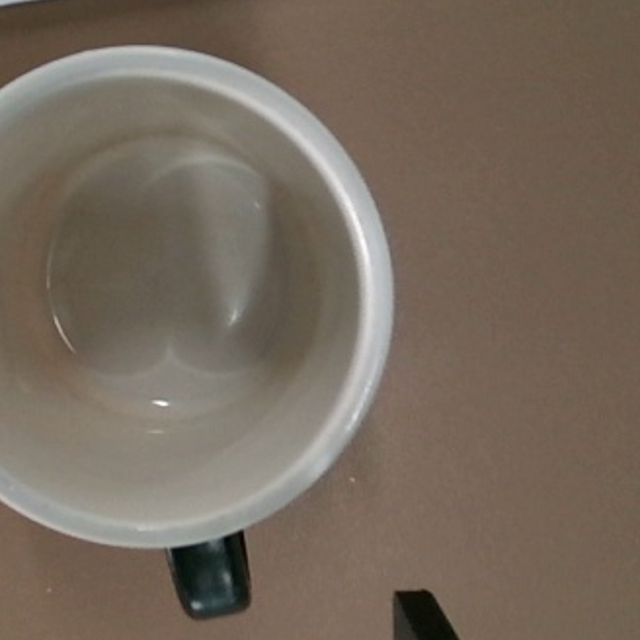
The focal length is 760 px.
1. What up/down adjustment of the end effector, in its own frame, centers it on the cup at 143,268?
Up by 0.07 meters.
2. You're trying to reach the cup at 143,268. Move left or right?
Left.
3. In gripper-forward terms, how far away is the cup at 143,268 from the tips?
0.07 meters.
